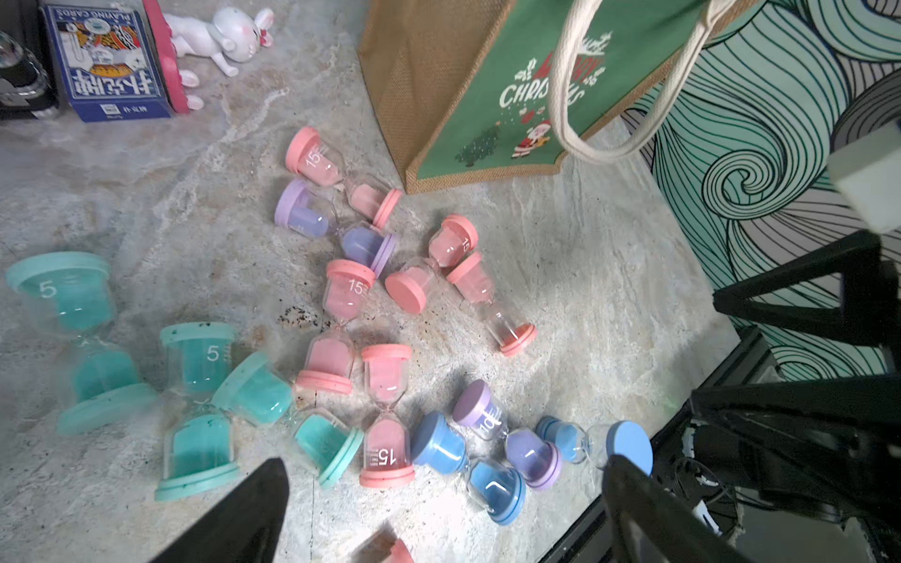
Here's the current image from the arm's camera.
Q: how far to the pink hourglass at [343, 297] from the fingertips
A: about 19.0 cm
Q: Determine how far the end effector tips are from the teal hourglass at [200, 361].
A: about 19.8 cm
Q: find the forward offset of the blue card box at [104, 63] from the fingertips along the tool axis
A: about 23.9 cm
Q: wrist cam: the blue card box at [104, 63] above or below the jaws' center line, how far
A: 12.5 cm up
Q: Would the gripper have to move left or right to meet the blue card box at [104, 63]?
A: left
